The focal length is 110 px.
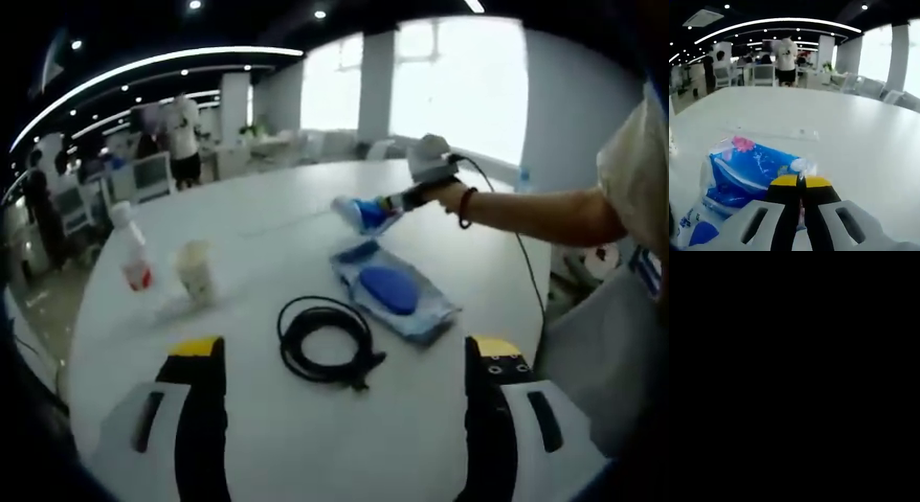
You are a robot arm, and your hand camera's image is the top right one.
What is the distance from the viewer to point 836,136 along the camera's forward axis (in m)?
0.313

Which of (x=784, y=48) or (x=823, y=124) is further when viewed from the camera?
(x=784, y=48)

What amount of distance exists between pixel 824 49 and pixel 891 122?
525.2 centimetres

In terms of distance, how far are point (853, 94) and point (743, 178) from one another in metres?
2.293

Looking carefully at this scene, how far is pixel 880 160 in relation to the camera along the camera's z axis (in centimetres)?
22.1

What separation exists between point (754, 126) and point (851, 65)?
4936mm

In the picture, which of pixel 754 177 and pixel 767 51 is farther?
pixel 767 51

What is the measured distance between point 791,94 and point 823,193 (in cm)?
62.1

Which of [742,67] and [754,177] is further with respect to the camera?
[742,67]

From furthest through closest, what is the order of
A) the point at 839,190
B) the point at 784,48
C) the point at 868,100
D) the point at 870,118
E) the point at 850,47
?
the point at 850,47 > the point at 784,48 > the point at 868,100 > the point at 870,118 > the point at 839,190

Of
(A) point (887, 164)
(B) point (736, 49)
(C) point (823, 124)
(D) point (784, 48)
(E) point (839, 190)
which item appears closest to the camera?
(E) point (839, 190)

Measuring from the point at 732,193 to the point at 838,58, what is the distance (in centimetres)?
658.8

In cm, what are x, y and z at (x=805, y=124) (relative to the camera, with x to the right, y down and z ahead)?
(3.3, -0.3, 35.8)

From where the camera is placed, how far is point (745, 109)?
443mm

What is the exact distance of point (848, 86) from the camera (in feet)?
6.696

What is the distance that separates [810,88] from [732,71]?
2.107 m

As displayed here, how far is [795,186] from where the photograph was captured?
8.3 cm

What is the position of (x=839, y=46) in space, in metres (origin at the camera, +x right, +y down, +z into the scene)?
(2.364, -4.302, 4.716)

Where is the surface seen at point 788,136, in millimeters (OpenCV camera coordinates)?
(-15, 28, 302)

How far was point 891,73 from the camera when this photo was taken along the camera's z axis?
5.574ft

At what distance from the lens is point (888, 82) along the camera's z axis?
73.37 inches

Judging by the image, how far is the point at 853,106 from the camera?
557 mm

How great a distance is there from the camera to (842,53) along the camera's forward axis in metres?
4.445
